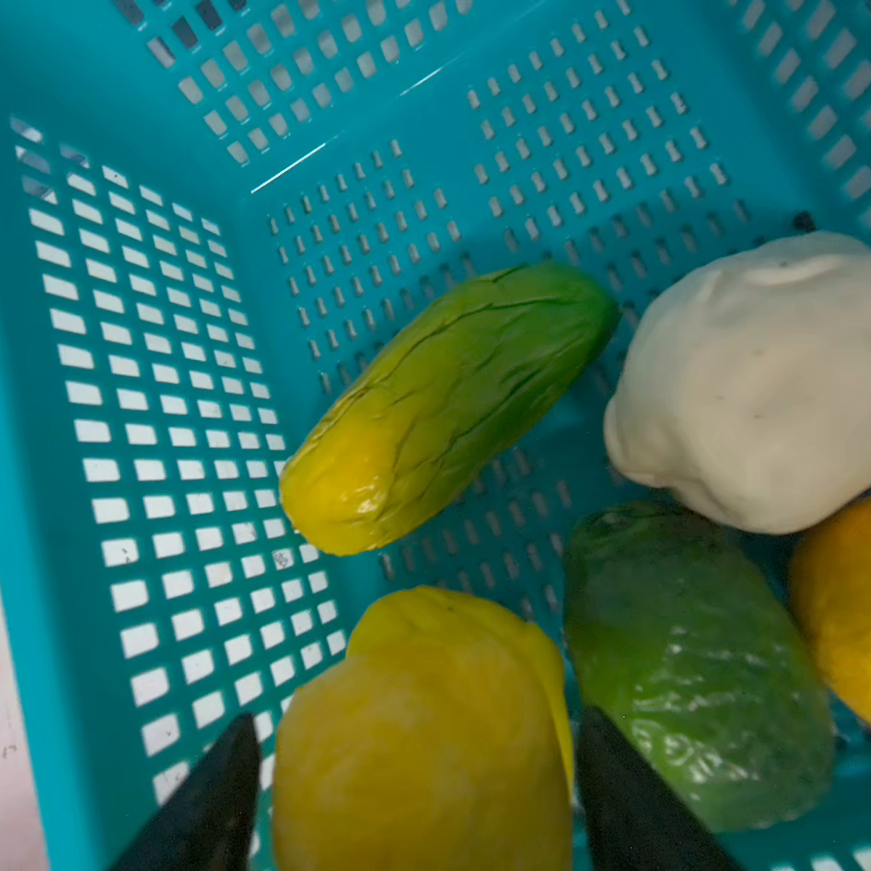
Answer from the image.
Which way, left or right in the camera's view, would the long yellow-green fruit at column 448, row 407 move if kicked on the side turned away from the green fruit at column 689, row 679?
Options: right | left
right
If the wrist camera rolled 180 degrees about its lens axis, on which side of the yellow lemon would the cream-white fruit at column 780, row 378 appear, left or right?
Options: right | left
left
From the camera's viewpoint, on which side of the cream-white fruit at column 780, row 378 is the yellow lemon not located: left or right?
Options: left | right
right
